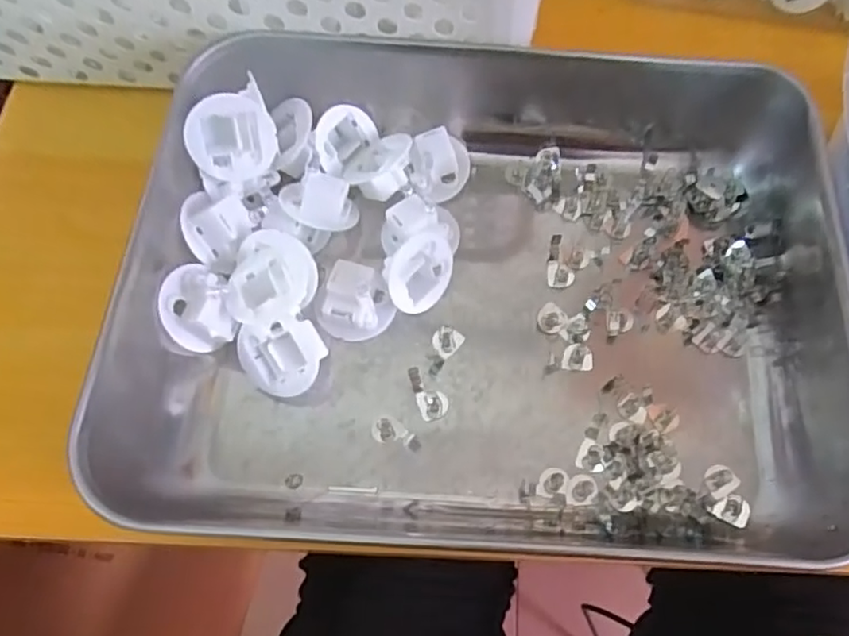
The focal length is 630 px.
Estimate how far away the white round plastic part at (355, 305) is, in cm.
25.2
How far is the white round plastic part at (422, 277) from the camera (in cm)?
25.5
